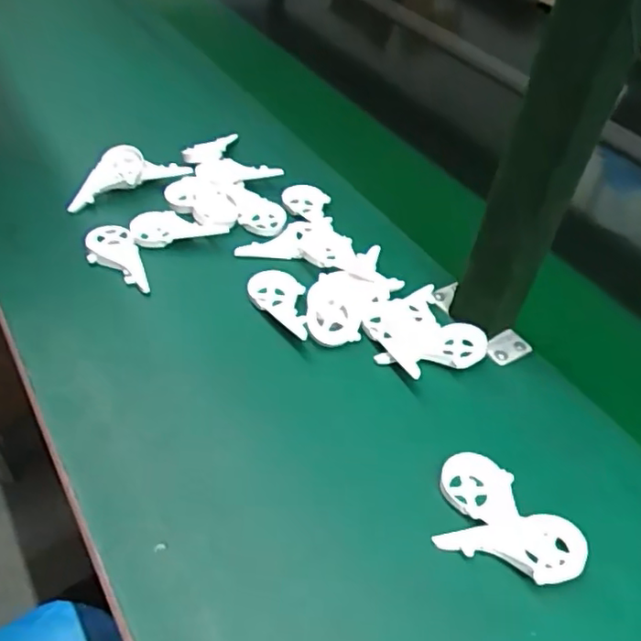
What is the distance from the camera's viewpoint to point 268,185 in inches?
26.21

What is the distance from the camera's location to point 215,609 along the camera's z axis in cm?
37.1

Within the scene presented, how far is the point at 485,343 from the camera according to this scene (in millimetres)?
529

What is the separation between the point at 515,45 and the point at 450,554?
1.413 meters

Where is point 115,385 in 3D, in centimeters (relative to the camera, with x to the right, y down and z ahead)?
(-16.0, 5.0, 47.5)

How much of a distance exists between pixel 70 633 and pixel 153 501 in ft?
0.750

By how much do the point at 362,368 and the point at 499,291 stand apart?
130 millimetres

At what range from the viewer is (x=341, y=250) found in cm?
58.7

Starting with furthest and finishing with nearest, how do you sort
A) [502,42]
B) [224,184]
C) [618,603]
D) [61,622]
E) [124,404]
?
[502,42] > [224,184] > [61,622] > [124,404] > [618,603]

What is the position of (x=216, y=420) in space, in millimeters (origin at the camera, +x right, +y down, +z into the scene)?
(-80, 77, 465)

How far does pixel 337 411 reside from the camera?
1.574 ft

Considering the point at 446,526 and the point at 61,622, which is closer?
the point at 446,526

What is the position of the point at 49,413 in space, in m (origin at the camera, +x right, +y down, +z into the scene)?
(-0.200, 0.069, 0.449)

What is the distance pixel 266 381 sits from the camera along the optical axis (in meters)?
0.493

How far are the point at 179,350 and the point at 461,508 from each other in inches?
10.04

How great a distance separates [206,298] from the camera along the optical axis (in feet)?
1.794

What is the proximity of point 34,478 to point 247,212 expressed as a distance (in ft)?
2.608

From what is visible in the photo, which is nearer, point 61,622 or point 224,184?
point 61,622

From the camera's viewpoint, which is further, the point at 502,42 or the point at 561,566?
the point at 502,42

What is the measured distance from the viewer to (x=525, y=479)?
0.436 m

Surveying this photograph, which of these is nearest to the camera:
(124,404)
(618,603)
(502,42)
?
(618,603)

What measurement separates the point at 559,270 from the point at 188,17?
878 mm

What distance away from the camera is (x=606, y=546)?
1.341 feet
